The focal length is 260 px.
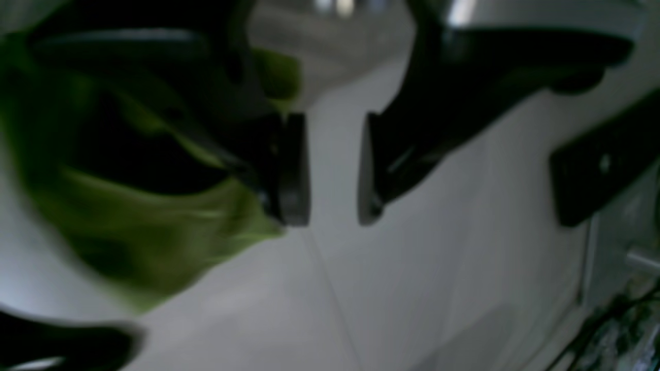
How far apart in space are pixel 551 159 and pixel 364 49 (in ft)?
1.136

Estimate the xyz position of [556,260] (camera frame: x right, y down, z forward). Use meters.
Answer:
(0.386, 0.131, 0.471)

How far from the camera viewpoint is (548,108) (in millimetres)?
400

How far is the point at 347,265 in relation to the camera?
0.322 meters

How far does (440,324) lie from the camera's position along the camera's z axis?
40.3cm

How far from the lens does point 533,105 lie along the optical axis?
1.271ft

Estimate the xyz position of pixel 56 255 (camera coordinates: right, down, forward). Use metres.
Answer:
(-0.209, 0.055, 0.210)

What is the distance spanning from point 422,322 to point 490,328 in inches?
5.85

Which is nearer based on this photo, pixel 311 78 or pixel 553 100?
pixel 311 78

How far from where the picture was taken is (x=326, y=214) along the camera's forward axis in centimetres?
29.8

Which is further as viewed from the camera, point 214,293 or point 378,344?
point 378,344

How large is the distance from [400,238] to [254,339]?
203 mm

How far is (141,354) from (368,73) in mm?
344

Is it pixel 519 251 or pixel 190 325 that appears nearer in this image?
pixel 190 325

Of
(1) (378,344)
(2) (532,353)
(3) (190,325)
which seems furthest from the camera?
(2) (532,353)

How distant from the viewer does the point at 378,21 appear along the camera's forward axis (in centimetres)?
27.9

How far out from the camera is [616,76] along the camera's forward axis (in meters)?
0.452

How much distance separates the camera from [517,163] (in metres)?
0.396

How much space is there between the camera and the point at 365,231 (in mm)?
322

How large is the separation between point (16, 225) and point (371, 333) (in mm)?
367

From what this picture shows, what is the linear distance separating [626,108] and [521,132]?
28.4cm

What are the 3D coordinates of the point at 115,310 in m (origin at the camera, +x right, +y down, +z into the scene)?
(-0.179, 0.106, 0.233)

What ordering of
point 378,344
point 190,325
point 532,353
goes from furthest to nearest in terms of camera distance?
point 532,353
point 378,344
point 190,325
